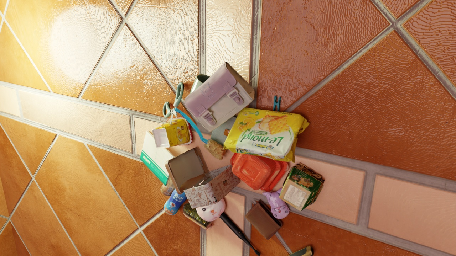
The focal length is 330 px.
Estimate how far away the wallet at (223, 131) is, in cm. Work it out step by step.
Opposite edges: (234, 116), (221, 145)
Real size parallel to the image plane: about 11.4 cm
Apparent size = sqrt((234 - 221)^2 + (145 - 116)^2) = 32 px
Distance from the camera = focal length * real size / apparent size = 330 * 11.4 / 32 = 117.6 cm
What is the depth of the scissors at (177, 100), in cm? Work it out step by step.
Opposite edges: (179, 82), (167, 118)
Real size parallel to the image plane: about 14.4 cm
Apparent size = sqrt((179 - 167)^2 + (118 - 82)^2) = 38 px
Distance from the camera = focal length * real size / apparent size = 330 * 14.4 / 38 = 125.1 cm
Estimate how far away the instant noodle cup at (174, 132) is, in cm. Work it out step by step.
Opposite edges: (152, 132), (191, 132)
Real size parallel to the image plane: about 15.3 cm
Apparent size = 191 - 152 = 39 px
Distance from the camera = focal length * real size / apparent size = 330 * 15.3 / 39 = 129.5 cm
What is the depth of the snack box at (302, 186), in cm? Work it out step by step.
Opposite edges: (312, 169), (290, 205)
Real size parallel to the image plane: about 13.2 cm
Apparent size = sqrt((312 - 290)^2 + (205 - 169)^2) = 42 px
Distance from the camera = focal length * real size / apparent size = 330 * 13.2 / 42 = 103.7 cm
